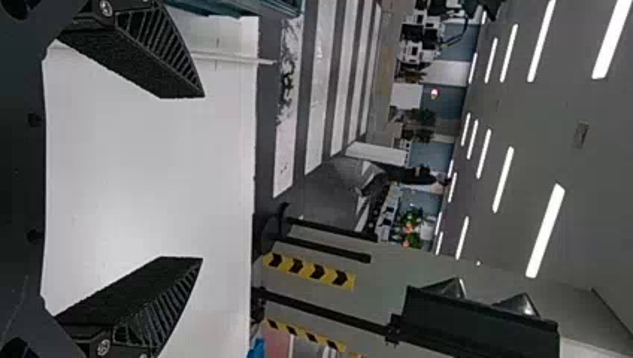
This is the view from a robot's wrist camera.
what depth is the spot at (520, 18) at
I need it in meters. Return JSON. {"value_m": 6.99}
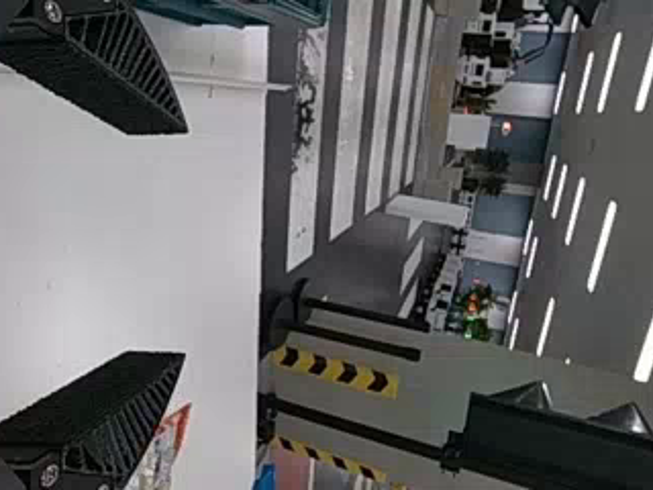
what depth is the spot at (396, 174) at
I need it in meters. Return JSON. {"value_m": 5.28}
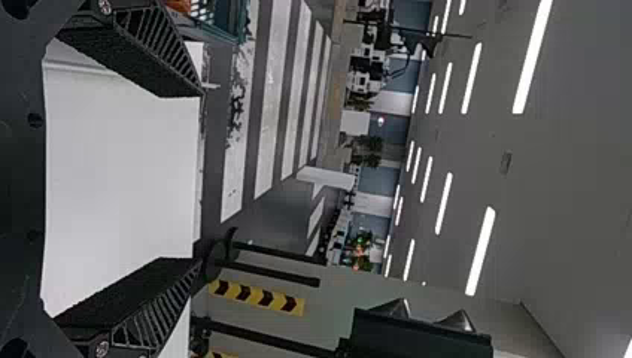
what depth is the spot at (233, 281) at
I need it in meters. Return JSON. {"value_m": 2.71}
